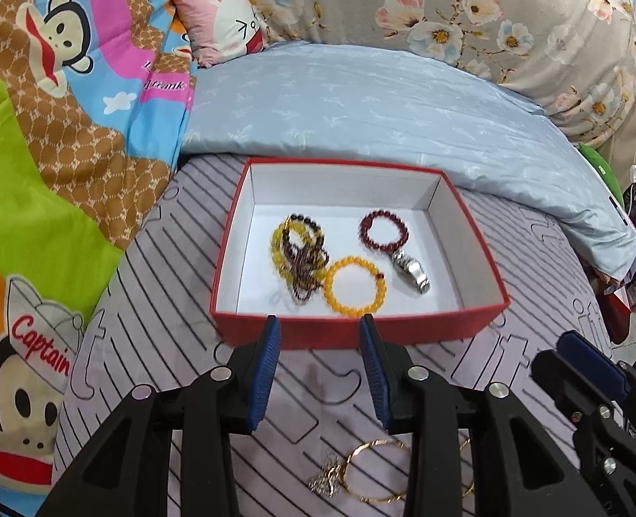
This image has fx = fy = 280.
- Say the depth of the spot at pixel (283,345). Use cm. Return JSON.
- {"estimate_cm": 20.8}
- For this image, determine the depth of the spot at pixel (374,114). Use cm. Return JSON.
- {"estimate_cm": 43.8}
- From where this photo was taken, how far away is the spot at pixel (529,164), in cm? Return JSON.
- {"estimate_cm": 42.7}
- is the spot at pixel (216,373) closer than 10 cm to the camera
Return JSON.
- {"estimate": true}
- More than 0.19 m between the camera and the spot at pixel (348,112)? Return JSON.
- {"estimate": true}
